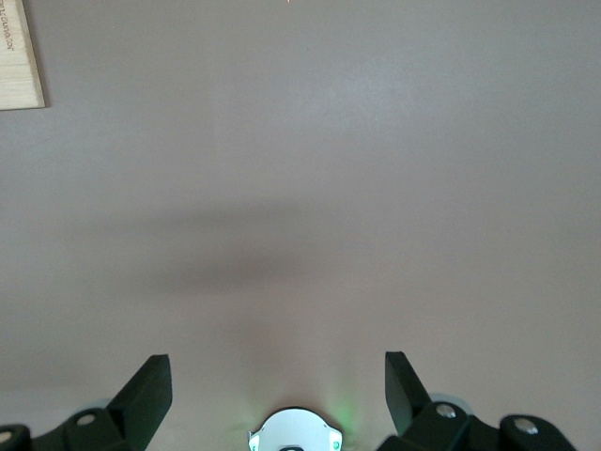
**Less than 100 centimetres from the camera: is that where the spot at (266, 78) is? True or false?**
True

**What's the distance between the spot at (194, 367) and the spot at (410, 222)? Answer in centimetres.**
About 49.4 centimetres.

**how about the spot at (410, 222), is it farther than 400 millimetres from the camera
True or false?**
True

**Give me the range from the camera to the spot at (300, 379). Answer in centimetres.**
The camera is 70.9 centimetres from the spot at (300, 379).

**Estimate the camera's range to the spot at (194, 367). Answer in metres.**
Somewhere near 0.706 metres.

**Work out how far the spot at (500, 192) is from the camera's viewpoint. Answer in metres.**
Depth: 0.615 metres.

